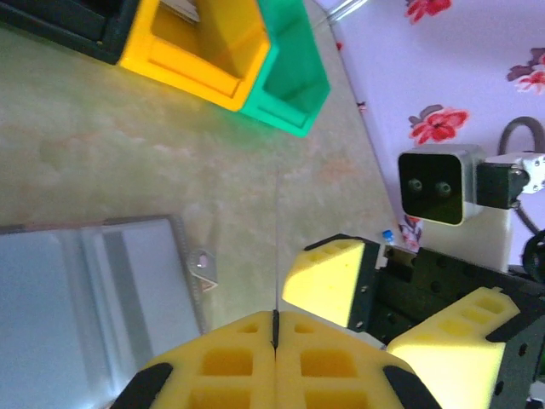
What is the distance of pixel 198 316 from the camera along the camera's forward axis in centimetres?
23.8

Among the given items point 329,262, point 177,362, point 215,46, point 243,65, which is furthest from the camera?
point 215,46

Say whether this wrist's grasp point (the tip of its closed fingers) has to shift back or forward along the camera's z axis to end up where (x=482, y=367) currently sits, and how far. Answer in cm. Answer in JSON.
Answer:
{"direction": "forward", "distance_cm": 2.1}

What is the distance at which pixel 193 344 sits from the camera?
0.070 m

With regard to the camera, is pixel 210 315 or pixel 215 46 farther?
pixel 215 46

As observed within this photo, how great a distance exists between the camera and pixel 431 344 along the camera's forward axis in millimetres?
121

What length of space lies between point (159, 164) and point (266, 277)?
14.3cm

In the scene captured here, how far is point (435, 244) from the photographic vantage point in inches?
8.03

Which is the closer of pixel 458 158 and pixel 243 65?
pixel 458 158

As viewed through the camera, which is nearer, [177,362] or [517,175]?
[177,362]

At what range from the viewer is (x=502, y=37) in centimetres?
65.6

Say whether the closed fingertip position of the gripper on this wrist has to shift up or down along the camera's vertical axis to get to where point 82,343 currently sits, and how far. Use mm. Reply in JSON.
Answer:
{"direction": "down", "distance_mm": 42}

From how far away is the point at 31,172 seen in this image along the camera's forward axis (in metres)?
0.187

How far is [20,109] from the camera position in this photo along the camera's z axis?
0.633 ft

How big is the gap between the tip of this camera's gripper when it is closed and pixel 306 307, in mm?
108

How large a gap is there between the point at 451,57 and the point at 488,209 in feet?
2.198

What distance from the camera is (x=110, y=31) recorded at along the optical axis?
0.210 m

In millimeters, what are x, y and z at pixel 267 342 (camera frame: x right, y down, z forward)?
(-1, 29, 71)

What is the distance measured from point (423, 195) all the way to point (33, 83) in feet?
0.804

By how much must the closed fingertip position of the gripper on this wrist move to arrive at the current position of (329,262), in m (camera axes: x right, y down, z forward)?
(0.033, 0.005, 0.105)

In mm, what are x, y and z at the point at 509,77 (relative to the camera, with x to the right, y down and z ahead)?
(466, -250, 651)

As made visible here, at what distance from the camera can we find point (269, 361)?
2.50 inches

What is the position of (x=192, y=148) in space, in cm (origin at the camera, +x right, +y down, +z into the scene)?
(-7.0, -4.9, 29.6)

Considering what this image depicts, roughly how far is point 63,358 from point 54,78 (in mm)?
170

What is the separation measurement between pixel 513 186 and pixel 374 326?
12.0 cm

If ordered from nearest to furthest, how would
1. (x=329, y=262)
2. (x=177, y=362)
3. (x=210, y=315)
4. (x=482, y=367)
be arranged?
(x=177, y=362) < (x=482, y=367) < (x=329, y=262) < (x=210, y=315)

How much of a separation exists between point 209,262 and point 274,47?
0.201m
